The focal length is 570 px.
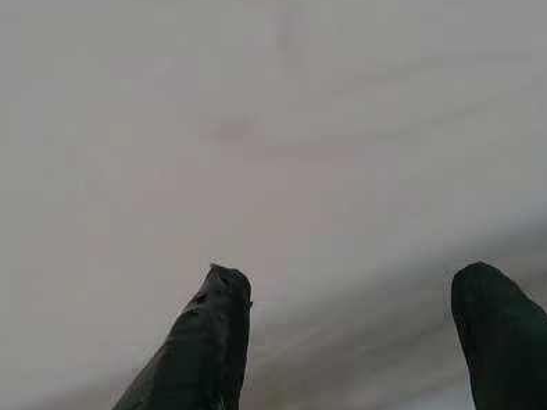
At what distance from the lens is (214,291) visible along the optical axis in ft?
0.312

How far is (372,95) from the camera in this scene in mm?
354

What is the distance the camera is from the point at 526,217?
308mm

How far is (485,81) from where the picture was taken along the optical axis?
0.339 meters

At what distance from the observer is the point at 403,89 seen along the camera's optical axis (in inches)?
13.79

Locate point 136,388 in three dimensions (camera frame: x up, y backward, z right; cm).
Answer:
(-2.4, -7.4, -1.8)

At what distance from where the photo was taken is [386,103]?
1.144 ft

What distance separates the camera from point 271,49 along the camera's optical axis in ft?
1.270

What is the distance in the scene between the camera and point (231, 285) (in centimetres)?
9.8

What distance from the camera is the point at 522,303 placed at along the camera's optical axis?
8.7 centimetres
